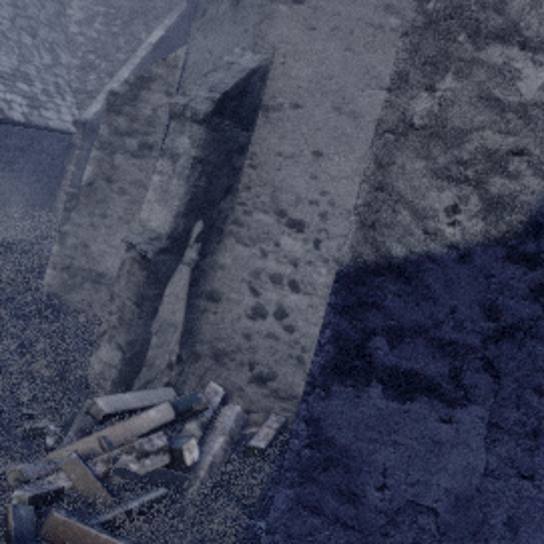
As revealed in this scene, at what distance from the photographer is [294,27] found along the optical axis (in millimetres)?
8380

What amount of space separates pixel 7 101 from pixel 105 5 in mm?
9839

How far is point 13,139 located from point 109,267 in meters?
7.24

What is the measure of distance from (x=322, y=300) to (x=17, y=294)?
5.53 meters

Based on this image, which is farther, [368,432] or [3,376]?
[3,376]

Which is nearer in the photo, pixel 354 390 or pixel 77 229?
pixel 354 390

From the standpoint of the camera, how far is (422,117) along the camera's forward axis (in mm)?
4192

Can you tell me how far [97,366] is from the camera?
853 cm

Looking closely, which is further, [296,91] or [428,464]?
[296,91]

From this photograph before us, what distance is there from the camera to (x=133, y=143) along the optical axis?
1121cm

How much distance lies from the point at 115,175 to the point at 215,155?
3705 mm

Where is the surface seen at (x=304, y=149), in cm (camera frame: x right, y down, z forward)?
(43, -170, 857)

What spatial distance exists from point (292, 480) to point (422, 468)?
2.85 feet

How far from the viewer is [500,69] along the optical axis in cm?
406

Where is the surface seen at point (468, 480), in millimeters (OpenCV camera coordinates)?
(1245, 1270, 4390)

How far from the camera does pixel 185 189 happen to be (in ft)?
26.4

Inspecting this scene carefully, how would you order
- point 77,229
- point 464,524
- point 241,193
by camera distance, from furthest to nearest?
1. point 77,229
2. point 241,193
3. point 464,524

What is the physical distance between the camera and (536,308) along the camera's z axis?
418 centimetres

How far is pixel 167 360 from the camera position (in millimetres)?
8877

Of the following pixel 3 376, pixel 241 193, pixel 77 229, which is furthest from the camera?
pixel 77 229

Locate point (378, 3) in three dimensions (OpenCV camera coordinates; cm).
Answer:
(143, -361, 810)

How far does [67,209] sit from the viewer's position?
11.4 metres

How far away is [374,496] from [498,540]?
2.59 ft
